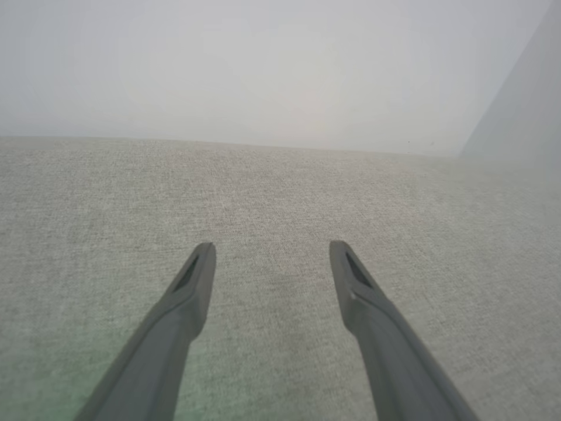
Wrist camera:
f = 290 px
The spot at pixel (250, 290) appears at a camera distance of 14.3 cm.
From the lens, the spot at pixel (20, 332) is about 11.5 cm away.
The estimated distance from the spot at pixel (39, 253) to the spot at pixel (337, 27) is 42.4 cm.
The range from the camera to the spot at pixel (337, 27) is 39.1 cm.
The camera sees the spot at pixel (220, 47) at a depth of 35.2 cm.
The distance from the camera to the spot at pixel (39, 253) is 14.5 cm.
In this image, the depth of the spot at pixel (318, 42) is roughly 39.3 cm.
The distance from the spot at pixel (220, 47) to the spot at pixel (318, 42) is 13.8 cm.
